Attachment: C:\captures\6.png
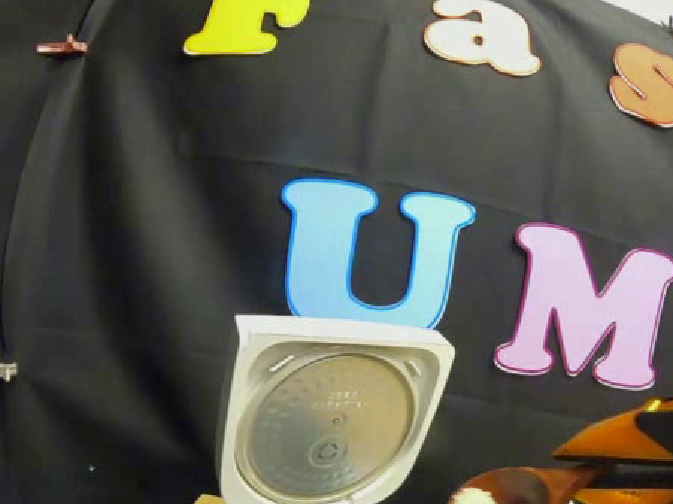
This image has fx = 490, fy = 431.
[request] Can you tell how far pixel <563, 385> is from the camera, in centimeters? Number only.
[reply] 76.5
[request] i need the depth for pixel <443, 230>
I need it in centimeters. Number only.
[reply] 81.2
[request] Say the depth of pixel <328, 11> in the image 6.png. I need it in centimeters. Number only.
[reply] 86.7
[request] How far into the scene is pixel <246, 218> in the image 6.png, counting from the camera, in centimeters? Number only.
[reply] 82.2
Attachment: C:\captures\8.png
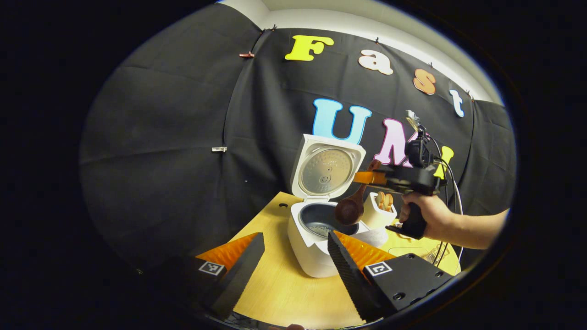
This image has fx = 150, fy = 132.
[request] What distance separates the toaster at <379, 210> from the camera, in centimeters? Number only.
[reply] 51.5
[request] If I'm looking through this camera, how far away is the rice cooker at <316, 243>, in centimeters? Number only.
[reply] 28.7
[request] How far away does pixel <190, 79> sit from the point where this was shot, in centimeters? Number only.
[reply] 43.6
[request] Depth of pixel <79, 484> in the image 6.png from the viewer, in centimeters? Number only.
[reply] 73.8
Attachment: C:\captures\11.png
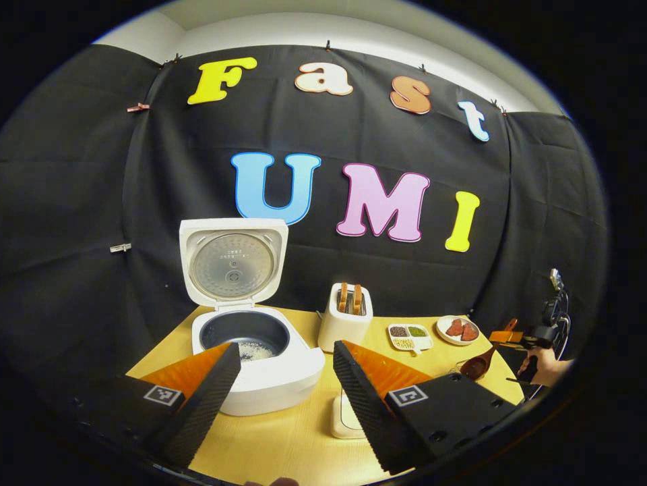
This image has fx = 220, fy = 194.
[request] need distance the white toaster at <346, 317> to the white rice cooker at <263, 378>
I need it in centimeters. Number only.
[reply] 30.4
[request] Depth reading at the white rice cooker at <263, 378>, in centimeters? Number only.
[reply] 26.3
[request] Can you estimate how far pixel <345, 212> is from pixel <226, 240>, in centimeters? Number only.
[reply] 47.3
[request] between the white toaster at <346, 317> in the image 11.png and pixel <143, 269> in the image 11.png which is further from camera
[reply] pixel <143, 269> in the image 11.png
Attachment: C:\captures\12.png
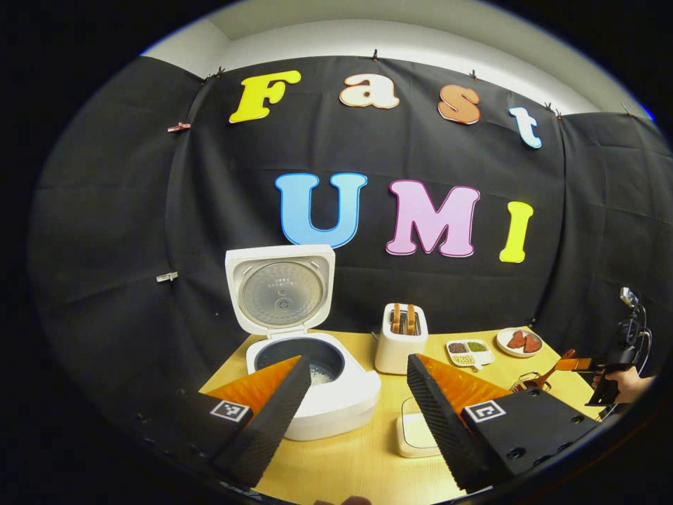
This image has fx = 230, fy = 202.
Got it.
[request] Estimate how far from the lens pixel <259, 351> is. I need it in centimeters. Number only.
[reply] 45.0
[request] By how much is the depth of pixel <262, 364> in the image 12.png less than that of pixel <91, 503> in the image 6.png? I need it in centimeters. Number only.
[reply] 30.5
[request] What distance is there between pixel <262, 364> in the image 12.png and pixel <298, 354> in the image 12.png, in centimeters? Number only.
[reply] 11.6
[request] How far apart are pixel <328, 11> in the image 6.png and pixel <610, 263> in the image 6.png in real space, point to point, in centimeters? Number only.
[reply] 76.7
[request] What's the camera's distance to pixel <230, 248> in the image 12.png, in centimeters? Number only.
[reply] 83.4
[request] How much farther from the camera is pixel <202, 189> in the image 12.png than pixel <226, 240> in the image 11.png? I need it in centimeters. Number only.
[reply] 37.8
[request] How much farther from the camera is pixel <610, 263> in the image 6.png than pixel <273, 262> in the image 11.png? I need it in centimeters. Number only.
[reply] 29.0
